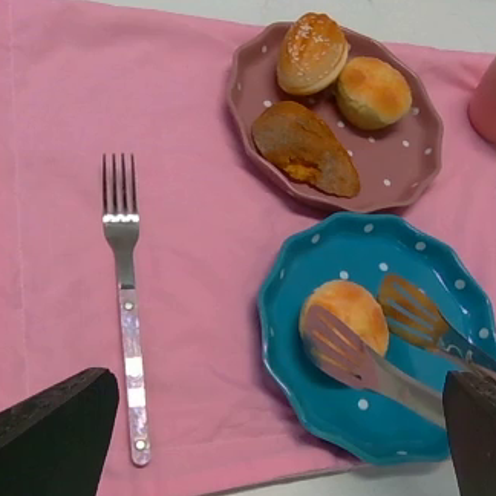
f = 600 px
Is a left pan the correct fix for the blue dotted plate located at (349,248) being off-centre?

No

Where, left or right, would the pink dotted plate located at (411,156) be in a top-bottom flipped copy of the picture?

Right

